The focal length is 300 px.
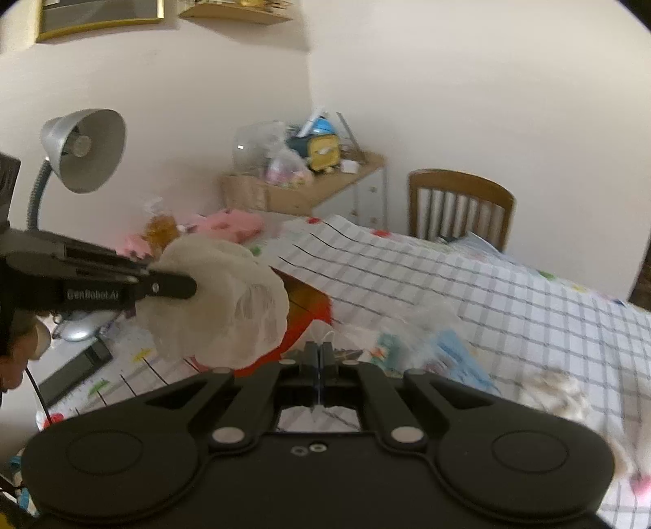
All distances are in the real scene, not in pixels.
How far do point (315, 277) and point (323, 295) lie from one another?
148 mm

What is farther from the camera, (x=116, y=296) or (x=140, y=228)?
(x=140, y=228)

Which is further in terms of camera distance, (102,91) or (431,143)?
(431,143)

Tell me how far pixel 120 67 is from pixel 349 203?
852 mm

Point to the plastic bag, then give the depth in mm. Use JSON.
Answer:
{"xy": [448, 350], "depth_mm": 320}

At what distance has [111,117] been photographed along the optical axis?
335mm

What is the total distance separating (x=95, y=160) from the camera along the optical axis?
0.364m

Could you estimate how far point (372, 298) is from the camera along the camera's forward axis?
1.615 ft

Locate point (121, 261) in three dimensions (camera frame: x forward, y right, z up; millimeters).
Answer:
(197, -153, 13)

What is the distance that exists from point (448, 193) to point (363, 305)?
865 mm

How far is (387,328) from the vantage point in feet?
1.390

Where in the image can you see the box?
[303,303]

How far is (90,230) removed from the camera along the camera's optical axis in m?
0.609

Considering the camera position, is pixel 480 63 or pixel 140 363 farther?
pixel 480 63

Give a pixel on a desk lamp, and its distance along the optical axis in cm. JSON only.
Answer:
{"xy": [86, 151], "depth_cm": 34.3}

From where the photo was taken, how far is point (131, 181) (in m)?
0.678

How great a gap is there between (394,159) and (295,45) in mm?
682

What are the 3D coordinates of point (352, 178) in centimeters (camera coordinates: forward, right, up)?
(102.0, 11.4, 34.8)

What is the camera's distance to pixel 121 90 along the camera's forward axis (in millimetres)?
554

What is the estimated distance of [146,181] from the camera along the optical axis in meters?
0.718

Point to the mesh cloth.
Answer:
(244, 309)
